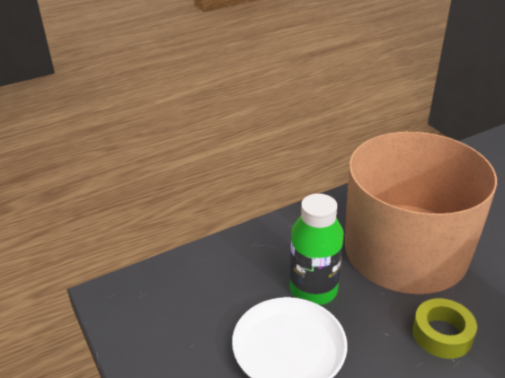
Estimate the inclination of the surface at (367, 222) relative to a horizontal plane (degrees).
roughly 89 deg
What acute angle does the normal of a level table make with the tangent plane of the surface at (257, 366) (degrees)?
roughly 90 deg
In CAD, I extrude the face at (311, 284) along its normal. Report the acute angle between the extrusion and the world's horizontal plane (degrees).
roughly 0 deg
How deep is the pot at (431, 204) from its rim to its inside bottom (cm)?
roughly 9 cm
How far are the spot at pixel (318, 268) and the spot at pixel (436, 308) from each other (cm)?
roughly 11 cm
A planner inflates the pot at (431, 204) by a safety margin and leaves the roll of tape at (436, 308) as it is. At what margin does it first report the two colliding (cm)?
roughly 2 cm
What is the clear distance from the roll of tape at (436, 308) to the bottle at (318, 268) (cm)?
roughly 7 cm
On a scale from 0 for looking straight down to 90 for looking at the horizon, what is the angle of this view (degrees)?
roughly 52 deg
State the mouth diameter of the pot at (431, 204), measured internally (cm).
roughly 13 cm
